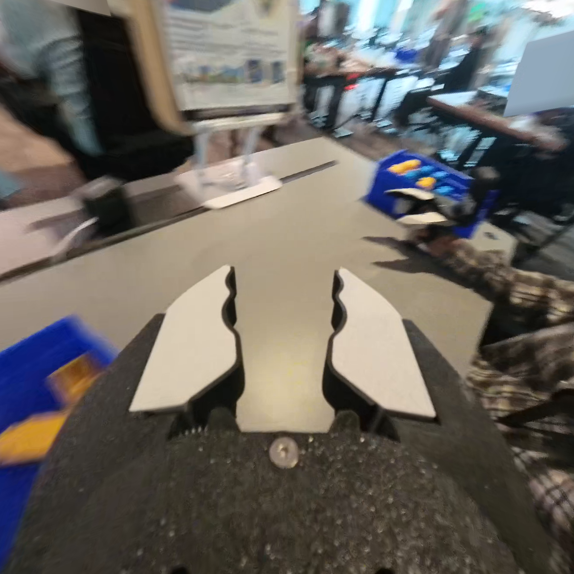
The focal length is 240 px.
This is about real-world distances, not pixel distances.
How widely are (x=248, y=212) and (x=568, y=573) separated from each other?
678 millimetres

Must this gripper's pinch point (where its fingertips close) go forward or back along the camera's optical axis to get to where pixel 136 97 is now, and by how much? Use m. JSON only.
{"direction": "forward", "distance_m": 0.780}

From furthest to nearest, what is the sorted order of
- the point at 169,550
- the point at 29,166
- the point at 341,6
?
the point at 341,6 > the point at 29,166 > the point at 169,550

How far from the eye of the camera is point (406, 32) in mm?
3549

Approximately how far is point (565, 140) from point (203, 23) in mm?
2049

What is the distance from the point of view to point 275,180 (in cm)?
67.4

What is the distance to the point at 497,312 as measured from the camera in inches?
20.27

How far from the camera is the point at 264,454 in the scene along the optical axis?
1.93 inches

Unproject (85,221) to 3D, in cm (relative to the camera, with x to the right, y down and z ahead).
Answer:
(-36.0, -11.7, 43.0)

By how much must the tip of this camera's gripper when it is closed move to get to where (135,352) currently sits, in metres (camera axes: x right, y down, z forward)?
(-0.046, 0.030, -0.069)

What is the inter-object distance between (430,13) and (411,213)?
207.26 inches

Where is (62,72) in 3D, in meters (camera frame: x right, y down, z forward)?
(-0.722, -0.689, 0.773)

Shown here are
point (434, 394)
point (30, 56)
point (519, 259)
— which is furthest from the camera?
point (519, 259)

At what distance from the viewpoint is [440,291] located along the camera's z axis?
1.685ft

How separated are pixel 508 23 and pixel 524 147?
3.425 feet

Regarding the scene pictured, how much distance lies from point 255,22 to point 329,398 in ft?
2.014

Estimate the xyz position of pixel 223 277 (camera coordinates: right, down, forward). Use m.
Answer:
(-0.030, -0.004, 0.113)

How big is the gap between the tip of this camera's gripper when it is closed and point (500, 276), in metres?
0.553

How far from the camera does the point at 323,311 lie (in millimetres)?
423

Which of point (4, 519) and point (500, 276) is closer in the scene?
point (4, 519)

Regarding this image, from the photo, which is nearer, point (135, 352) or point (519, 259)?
point (135, 352)

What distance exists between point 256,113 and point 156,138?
2.755 feet

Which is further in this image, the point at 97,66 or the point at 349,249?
the point at 97,66

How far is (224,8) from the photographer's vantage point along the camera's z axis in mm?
382

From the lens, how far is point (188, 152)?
1265 mm

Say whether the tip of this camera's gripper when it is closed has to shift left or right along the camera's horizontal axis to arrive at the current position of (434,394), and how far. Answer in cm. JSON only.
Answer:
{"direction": "right", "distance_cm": 4.1}

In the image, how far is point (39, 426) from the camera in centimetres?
23.0
